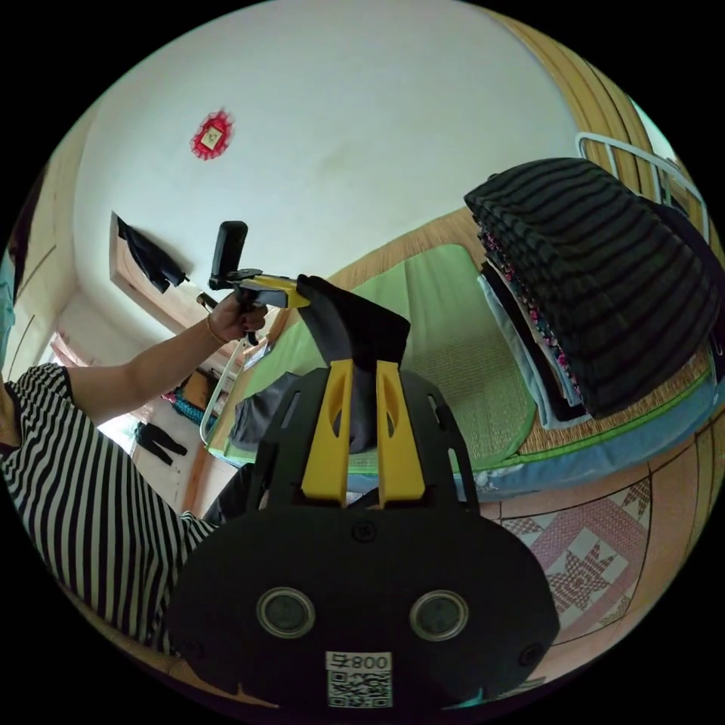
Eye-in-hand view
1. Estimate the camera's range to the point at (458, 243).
Looks like 58.0 cm.
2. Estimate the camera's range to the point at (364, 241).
Looks like 88.5 cm.
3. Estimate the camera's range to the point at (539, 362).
Looks like 25.6 cm.
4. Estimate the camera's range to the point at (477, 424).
Looks like 30.5 cm.
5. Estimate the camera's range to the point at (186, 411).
Looks like 202.2 cm.
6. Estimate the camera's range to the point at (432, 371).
Looks like 41.0 cm.
